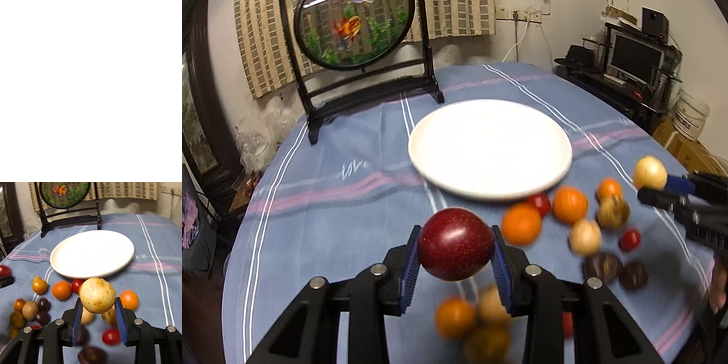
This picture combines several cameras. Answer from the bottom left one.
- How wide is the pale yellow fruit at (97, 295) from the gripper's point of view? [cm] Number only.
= 3.7
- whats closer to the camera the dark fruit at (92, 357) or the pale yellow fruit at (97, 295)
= pale yellow fruit
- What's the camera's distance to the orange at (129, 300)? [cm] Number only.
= 18.8
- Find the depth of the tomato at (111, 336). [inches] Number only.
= 5.8
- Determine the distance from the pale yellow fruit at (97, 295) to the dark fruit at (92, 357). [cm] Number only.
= 10.9
